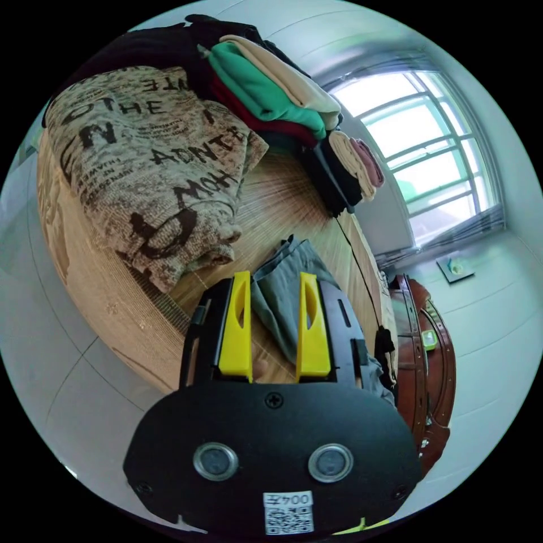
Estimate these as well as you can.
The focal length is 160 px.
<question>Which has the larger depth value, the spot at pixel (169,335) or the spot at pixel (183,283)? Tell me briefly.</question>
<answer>The spot at pixel (183,283), by depth.</answer>
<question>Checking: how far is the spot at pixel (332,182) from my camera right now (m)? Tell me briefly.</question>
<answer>It's about 0.549 m away.</answer>
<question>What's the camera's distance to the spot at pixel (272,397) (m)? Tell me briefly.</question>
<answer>I'd estimate 0.048 m.</answer>
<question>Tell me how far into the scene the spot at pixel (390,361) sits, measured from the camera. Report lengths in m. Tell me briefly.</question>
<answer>Looks like 0.669 m.</answer>
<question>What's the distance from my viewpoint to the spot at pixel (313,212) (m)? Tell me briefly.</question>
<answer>It's roughly 0.470 m from the lens.</answer>
